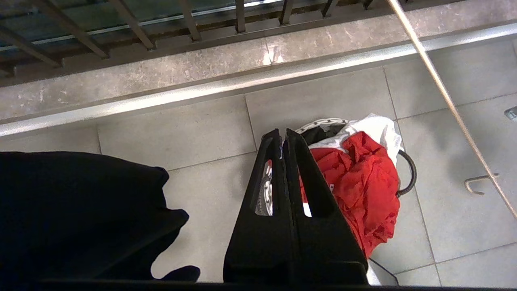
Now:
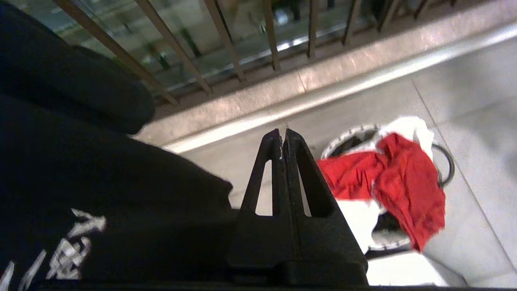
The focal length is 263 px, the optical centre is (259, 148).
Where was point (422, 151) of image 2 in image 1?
[388, 157]
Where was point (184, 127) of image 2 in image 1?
[114, 87]
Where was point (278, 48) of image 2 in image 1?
[246, 3]
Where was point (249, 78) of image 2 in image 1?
[204, 37]
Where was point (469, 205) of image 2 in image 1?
[411, 203]
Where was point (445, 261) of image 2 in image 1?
[380, 254]
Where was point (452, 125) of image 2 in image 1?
[412, 121]
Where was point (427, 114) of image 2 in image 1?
[391, 107]
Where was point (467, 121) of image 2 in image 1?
[426, 120]
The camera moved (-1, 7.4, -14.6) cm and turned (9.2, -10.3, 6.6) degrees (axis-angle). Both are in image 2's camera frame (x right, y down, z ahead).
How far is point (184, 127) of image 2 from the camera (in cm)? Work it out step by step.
In image 1: (114, 87)
Lens distortion: small
With the camera's turn undone = (114, 87) rotated by (-9.2, 10.3, -6.6) degrees = (170, 146)
Parallax in y = 146 - 127 = 19 px
Pixels from centre = 146 - 148 = -2 px
Depth = (focal length · move down - pixels from centre · move ahead) / parallax = (263 · 7.4 - (-2) · (-14.6)) / 19 = (1946.2 - 29.2) / 19 = 1917 / 19 = 100.9 cm
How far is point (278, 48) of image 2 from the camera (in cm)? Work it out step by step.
In image 1: (246, 3)
Lens distortion: small
With the camera's turn undone = (246, 3) rotated by (-9.2, 10.3, -6.6) degrees = (280, 53)
Parallax in y = 53 - 48 = 5 px, too small to triangulate
Estimated depth ≈ 91.9 cm
